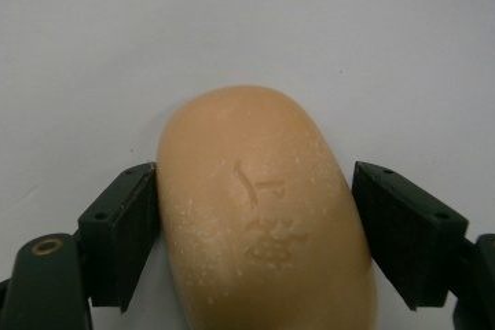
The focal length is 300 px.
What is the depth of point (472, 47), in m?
0.129
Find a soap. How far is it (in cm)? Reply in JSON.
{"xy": [270, 255], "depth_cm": 6.6}
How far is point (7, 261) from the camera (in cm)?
9.8
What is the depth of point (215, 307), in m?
0.065
